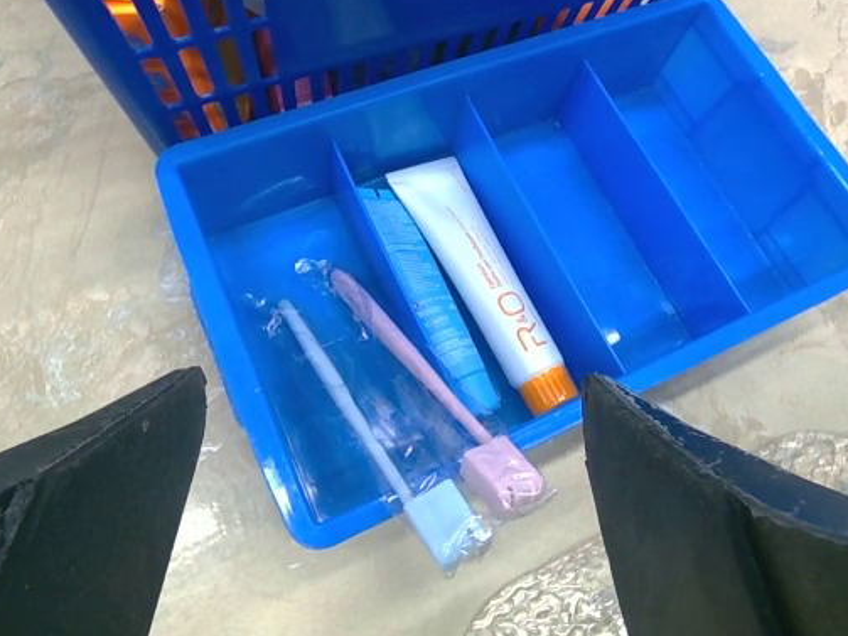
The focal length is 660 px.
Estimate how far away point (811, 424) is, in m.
0.393
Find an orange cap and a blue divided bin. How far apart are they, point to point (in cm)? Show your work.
Orange cap: pixel (548, 388), depth ≈ 34.5 cm
Blue divided bin: pixel (754, 189), depth ≈ 41.8 cm
Offset in the image plane ≈ 18.5 cm
Depth offset = 41.8 - 34.5 = 7.3 cm
Straight-line distance = sqrt(offset in the image plane^2 + depth offset^2) = sqrt(18.5^2 + 7.3^2) = 19.9 cm
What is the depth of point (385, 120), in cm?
35.4
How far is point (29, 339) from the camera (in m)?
0.355
